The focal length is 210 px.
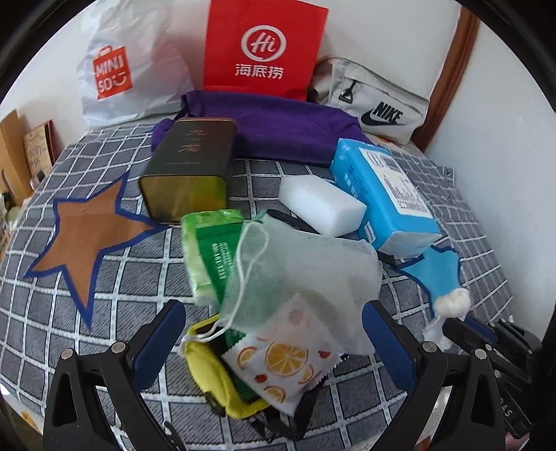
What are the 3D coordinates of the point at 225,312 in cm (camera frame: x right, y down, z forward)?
(-3.0, 4.4, 12.4)

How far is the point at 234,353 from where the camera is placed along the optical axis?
0.116 metres

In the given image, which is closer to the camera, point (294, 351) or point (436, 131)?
point (294, 351)

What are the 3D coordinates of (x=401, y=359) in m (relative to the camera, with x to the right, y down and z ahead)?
(0.051, 0.048, 0.065)

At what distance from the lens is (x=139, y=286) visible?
15.1 cm

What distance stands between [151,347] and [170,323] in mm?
20

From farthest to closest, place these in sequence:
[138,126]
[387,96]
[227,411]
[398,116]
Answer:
[398,116], [387,96], [138,126], [227,411]

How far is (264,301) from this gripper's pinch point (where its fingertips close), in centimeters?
0.7

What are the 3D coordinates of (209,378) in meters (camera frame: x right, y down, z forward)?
(-0.039, 0.084, 0.106)

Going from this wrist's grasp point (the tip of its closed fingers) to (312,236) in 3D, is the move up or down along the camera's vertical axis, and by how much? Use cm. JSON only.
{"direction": "up", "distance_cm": 3.8}

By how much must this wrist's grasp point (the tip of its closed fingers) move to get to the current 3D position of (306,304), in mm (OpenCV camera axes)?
(21, 6, 2)

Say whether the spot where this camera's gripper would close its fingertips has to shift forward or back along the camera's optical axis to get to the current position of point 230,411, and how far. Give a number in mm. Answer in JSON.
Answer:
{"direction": "back", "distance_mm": 35}

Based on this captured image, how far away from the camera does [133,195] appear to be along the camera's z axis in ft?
0.671

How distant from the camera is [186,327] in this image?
5.61 inches

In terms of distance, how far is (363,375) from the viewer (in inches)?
5.62

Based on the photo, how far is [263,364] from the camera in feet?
0.378

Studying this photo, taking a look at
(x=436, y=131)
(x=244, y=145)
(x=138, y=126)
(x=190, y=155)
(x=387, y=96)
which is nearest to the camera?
(x=190, y=155)

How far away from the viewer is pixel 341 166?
257 mm

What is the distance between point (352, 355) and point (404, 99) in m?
0.582

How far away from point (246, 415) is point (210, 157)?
0.198 meters

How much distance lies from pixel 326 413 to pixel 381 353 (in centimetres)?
8.9

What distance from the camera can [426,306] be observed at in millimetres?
191

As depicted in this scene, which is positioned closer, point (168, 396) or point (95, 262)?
point (168, 396)

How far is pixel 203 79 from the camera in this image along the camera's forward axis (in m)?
0.346

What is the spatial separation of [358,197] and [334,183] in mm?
65

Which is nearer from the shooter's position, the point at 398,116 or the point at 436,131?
the point at 398,116

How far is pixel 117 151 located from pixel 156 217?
189 millimetres
